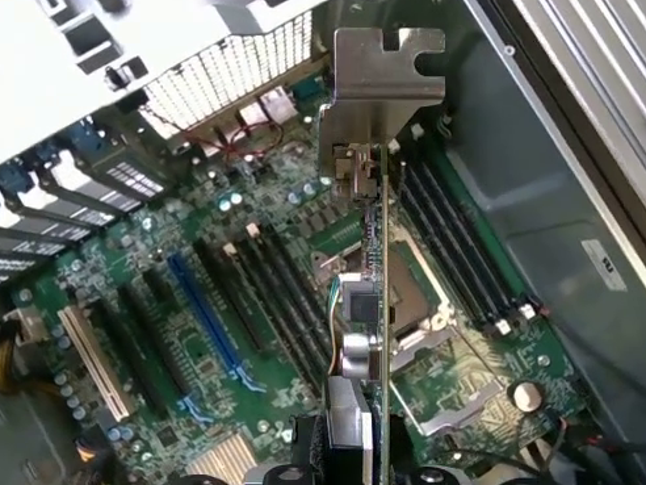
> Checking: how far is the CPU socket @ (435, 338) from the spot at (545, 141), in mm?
169 mm
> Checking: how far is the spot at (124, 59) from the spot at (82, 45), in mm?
178 mm
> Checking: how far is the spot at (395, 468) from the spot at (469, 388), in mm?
282 mm
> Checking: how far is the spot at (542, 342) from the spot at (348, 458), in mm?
301 mm
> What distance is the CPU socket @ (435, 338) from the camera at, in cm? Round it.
36 cm
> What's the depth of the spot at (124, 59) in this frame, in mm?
226 mm
